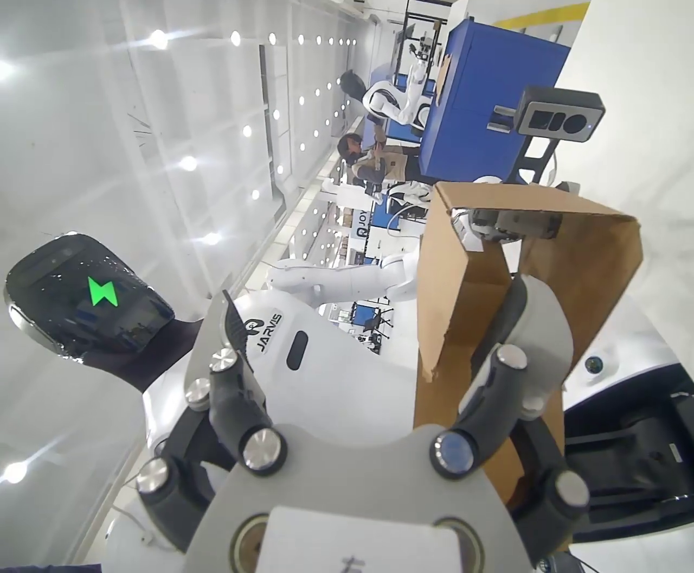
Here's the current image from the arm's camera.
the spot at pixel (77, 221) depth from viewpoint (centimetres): 265.3
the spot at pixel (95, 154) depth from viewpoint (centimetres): 268.3
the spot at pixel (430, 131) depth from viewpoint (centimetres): 137.4
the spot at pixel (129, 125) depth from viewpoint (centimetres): 292.6
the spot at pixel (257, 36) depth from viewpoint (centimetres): 424.1
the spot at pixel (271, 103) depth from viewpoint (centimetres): 494.2
